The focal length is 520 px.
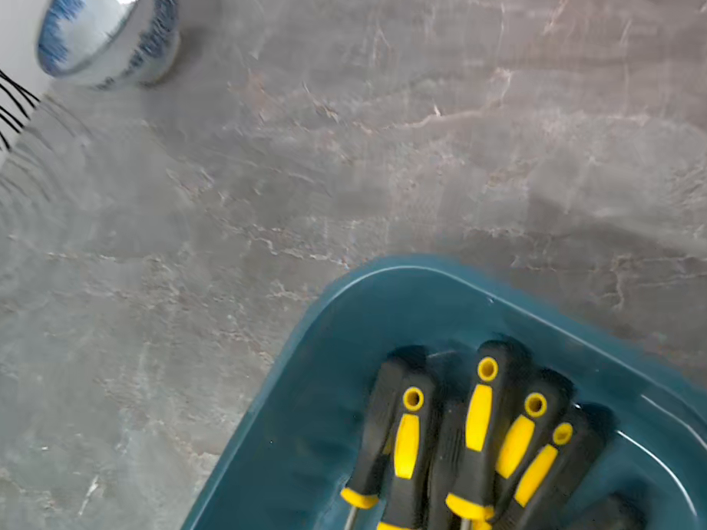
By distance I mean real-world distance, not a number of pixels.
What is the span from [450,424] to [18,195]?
458 mm

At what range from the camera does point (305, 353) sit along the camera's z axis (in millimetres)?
197

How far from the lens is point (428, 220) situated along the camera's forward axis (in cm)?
25.9

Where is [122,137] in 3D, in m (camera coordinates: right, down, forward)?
(-0.176, -0.091, 0.441)

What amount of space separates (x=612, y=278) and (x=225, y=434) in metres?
0.210

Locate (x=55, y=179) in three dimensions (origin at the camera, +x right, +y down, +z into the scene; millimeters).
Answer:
(-243, -63, 474)

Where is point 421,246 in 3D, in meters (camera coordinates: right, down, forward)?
(0.036, -0.008, 0.256)

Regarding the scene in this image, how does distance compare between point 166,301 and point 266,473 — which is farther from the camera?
point 166,301

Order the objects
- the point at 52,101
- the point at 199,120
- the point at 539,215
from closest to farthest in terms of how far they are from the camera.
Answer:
the point at 539,215
the point at 199,120
the point at 52,101

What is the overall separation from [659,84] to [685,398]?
154 mm

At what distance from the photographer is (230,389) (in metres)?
0.292

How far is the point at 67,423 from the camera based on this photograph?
1.176 feet

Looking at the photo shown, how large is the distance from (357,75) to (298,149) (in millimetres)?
54

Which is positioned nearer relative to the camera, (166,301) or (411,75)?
(411,75)

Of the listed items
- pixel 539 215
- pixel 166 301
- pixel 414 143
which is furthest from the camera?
pixel 166 301

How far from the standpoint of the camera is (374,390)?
222 millimetres

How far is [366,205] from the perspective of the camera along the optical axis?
283 millimetres

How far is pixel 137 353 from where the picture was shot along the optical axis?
1.129 feet

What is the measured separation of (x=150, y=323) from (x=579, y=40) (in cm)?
29.2

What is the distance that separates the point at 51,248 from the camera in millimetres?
441

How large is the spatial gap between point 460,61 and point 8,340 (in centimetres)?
38.6

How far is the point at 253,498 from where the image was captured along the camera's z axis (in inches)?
8.06

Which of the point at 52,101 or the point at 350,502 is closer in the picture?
the point at 350,502
